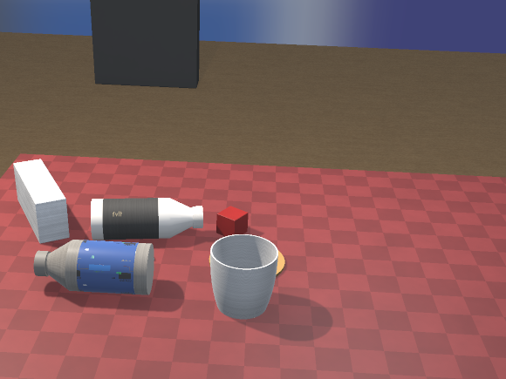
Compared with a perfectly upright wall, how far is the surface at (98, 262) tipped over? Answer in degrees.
42

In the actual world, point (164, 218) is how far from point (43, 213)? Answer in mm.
158

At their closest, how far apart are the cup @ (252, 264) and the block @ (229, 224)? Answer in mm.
111

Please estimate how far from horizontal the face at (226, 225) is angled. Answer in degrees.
90

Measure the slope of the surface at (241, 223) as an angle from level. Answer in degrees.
89

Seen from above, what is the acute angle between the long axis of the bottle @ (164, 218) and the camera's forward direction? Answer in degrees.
81

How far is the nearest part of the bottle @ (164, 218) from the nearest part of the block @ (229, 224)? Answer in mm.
20

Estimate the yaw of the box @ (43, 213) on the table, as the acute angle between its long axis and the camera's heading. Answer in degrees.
30

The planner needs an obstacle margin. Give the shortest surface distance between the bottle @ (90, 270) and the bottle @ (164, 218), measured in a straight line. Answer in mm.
61

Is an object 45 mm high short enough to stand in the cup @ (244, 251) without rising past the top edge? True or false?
true

